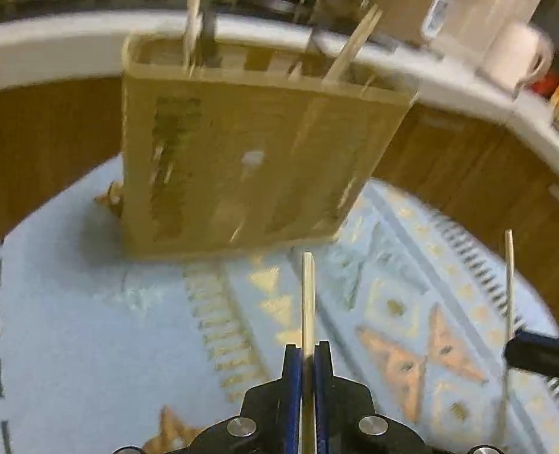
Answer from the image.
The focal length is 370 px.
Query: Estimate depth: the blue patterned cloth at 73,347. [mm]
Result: 194
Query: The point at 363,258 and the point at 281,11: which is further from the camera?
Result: point at 281,11
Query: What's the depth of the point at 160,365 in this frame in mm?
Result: 203
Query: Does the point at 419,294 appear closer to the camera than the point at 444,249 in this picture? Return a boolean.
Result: True
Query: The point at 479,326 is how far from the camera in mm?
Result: 295
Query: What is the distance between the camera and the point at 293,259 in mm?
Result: 295
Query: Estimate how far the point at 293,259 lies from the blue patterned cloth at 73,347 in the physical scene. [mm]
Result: 180
